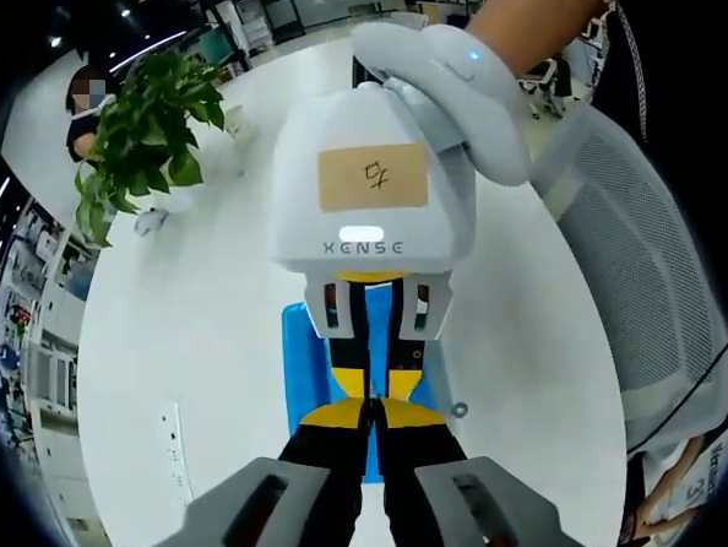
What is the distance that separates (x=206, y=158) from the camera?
1.803 ft

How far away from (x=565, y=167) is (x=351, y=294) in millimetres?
363

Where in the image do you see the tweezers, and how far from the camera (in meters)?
[367, 391], 0.160 meters

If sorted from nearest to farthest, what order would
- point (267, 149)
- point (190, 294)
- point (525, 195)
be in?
point (525, 195), point (190, 294), point (267, 149)

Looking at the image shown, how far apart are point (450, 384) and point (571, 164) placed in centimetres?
34.3

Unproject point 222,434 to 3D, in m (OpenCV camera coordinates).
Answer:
(-0.177, 0.197, 0.239)

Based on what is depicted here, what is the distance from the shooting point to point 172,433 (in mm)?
242

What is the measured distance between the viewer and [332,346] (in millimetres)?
152

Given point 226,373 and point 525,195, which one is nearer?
point 226,373

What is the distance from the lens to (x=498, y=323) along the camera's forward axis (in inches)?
9.56

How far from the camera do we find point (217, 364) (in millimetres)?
283

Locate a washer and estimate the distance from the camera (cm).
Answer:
(460, 411), 21.2 cm

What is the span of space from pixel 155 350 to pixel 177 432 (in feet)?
0.480

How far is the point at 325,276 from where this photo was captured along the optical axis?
13.9cm

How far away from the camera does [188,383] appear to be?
278mm

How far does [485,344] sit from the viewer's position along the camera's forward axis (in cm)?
23.6

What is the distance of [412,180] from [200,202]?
0.549 m

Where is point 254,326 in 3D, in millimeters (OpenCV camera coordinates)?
(-137, 65, 298)

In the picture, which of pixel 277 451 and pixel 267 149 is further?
pixel 267 149
